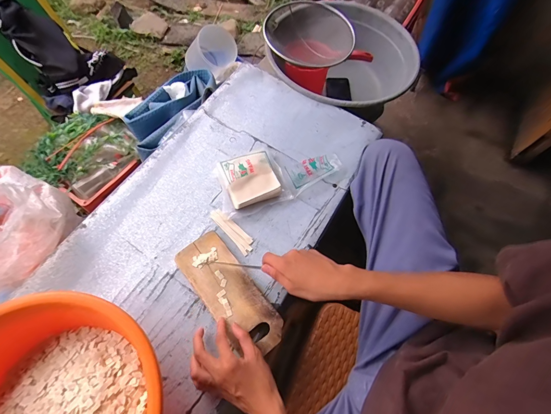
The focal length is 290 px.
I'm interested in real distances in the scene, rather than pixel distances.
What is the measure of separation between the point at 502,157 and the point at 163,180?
84.88 inches

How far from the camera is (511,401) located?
275mm

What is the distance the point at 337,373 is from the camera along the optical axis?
1.864 ft

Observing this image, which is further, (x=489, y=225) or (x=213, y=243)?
(x=489, y=225)

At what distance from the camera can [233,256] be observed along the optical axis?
552 millimetres

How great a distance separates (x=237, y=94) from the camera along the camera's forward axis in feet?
2.341

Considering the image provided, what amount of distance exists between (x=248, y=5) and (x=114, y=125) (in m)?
1.338

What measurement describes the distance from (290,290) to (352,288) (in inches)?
3.78

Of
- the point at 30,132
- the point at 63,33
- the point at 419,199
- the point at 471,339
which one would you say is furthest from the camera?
the point at 30,132

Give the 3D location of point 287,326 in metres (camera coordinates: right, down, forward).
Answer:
(0.033, 0.321, 0.788)

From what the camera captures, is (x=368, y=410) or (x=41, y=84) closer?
(x=368, y=410)

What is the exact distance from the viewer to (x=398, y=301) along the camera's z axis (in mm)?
423

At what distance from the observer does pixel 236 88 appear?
0.718 meters

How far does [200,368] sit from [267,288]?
168 millimetres

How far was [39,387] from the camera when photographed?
434 mm

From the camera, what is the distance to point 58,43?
1136 millimetres

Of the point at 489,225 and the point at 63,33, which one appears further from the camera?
the point at 489,225

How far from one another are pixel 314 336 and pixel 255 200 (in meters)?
0.300

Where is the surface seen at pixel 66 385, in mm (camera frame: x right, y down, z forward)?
(-306, 261, 430)

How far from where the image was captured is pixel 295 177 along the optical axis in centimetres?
62.7

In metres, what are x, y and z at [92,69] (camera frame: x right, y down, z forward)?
(-0.785, -0.590, 1.258)

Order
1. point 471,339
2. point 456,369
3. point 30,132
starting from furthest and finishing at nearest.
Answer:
1. point 30,132
2. point 471,339
3. point 456,369

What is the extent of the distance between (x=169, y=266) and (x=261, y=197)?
22.1 centimetres
